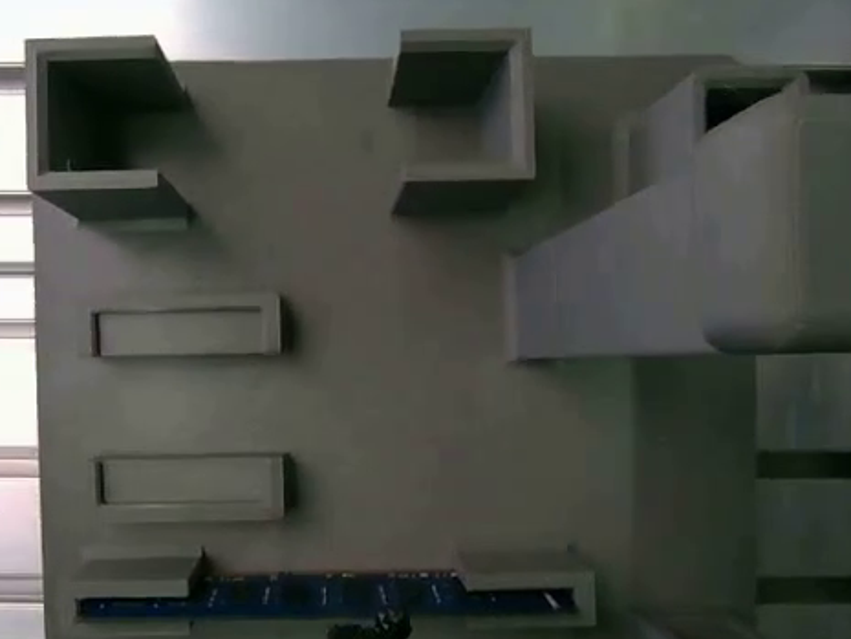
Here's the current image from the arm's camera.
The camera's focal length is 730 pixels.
The grey holder block @ [141, 487] — how wide is it in reality in inches? Format: JSON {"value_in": 0.7}
distance camera the grey holder block @ [141, 487]
Answer in inches. Format: JSON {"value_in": 8.3}
The grey holder block @ [141, 487] — how long is it in inches? Format: JSON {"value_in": 2.1}
